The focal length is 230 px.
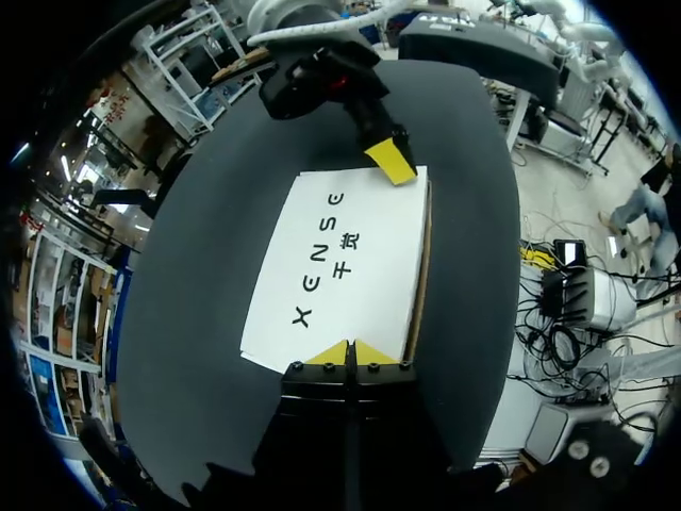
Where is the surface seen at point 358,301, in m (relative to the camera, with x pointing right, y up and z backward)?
(0.006, -0.028, -0.158)

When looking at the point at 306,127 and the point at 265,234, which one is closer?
the point at 265,234

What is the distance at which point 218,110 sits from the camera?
1984mm

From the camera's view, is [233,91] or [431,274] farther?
[233,91]

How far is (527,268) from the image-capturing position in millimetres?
752

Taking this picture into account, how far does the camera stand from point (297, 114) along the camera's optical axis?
180mm

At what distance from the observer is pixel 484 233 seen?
20.8cm

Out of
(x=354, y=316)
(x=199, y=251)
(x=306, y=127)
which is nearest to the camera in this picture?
(x=354, y=316)

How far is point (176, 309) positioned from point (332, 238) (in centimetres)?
29.1

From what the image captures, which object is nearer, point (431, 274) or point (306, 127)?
point (431, 274)

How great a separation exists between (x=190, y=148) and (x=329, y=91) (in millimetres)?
3192

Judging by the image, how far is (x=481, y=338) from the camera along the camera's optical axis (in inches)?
6.90

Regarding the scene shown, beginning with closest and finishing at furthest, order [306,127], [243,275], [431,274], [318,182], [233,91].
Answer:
[431,274]
[318,182]
[243,275]
[306,127]
[233,91]

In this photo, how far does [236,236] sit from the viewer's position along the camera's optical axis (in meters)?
0.29

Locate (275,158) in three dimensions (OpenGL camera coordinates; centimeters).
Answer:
(-12.5, 17.5, -33.0)

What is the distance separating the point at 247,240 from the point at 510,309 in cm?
32.3

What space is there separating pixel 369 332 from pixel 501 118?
1.81 metres

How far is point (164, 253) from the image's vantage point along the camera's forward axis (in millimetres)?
333

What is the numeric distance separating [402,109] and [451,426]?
1.450 ft

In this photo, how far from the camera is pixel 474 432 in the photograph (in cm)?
14.2

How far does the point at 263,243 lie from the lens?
0.885ft

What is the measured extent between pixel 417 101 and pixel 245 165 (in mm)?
331

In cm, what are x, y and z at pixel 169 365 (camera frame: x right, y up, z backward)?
(-29.0, -16.5, -24.4)
